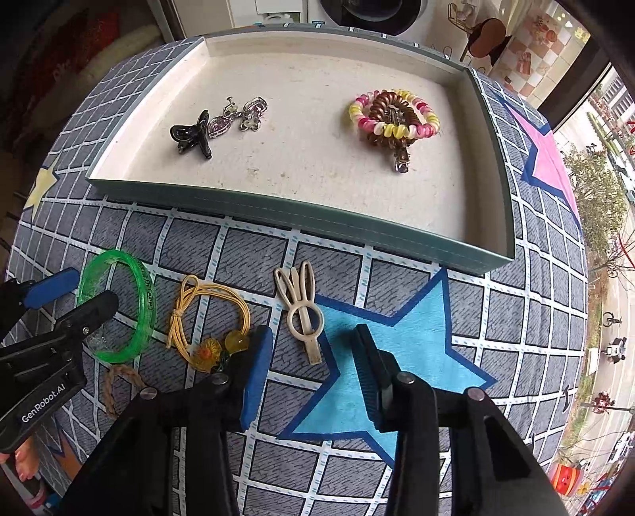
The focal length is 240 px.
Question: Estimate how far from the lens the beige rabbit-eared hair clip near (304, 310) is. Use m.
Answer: 0.127 metres.

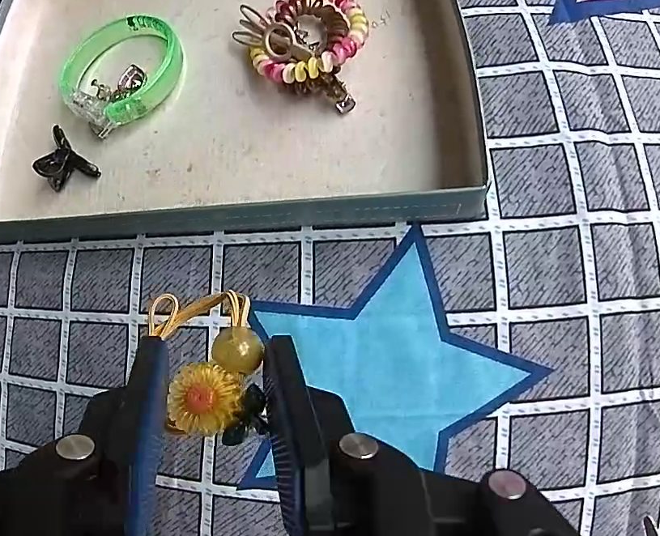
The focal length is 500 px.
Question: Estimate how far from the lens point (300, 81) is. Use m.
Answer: 0.222 metres.

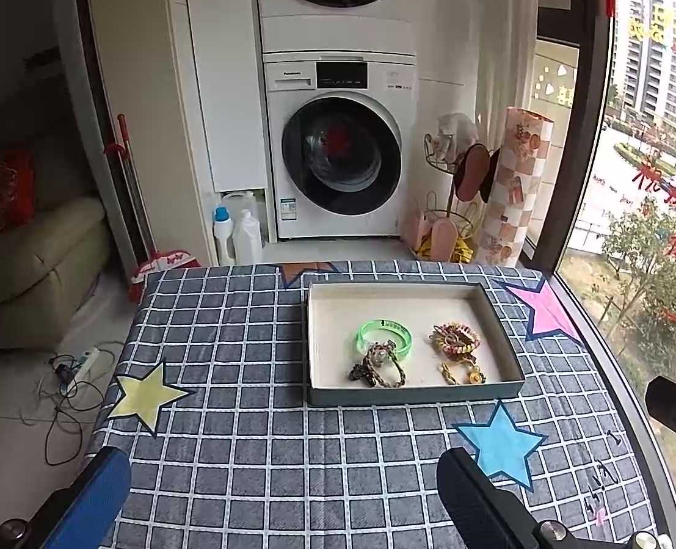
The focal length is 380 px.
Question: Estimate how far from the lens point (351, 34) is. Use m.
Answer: 1.240 metres.

